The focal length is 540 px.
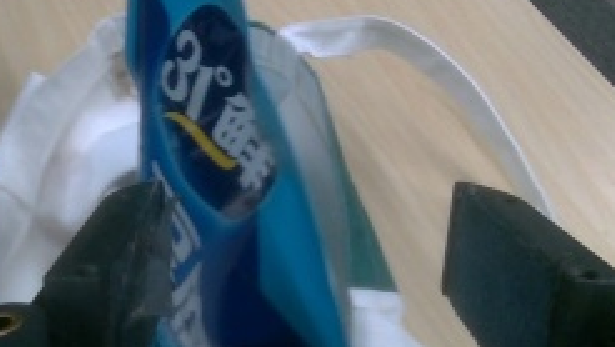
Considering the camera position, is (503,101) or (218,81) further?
(503,101)

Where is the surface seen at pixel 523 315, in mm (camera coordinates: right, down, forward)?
(31, 20, 80)

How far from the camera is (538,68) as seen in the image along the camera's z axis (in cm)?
49.3

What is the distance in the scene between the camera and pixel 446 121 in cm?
44.4

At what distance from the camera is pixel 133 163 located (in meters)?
0.310

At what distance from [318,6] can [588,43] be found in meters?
1.269

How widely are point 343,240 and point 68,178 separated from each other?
0.566 ft

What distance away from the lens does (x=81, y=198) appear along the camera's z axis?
310 millimetres

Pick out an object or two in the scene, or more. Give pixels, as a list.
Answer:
- snack bag (228,171)

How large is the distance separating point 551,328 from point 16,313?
68 mm

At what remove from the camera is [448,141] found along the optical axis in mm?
434

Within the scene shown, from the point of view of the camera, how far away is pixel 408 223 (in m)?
0.390

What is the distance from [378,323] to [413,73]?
0.886ft

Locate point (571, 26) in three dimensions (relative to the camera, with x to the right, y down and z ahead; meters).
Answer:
(0.702, -0.395, 1.532)

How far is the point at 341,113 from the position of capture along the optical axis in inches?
16.91

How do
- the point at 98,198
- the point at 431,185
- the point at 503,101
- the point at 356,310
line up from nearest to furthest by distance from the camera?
the point at 356,310 < the point at 98,198 < the point at 431,185 < the point at 503,101

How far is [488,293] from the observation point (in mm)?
90

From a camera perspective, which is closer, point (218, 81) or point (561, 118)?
point (218, 81)
